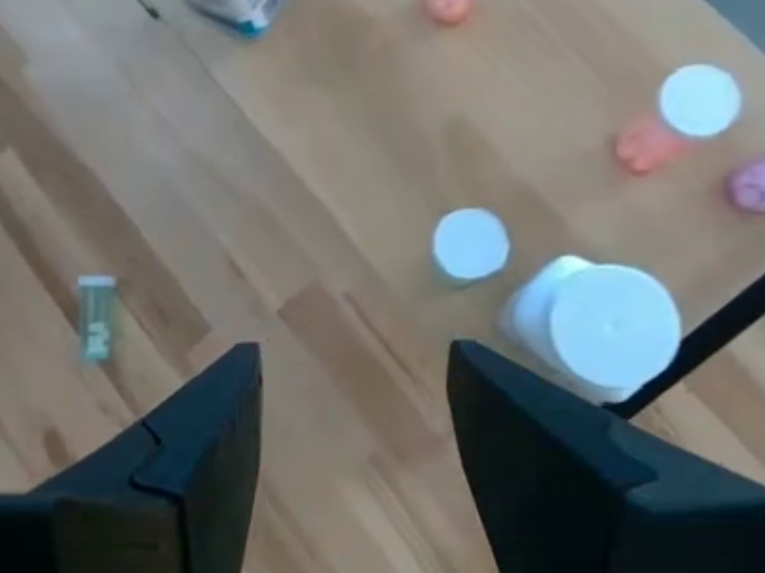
To get the white cap at [701, 95] centred in the shot as soon as possible, should the camera turn right or left?
right
If the white cap at [701, 95] were pushed directly away from the centre of the photo, which way would it move in the image, right or left?
right
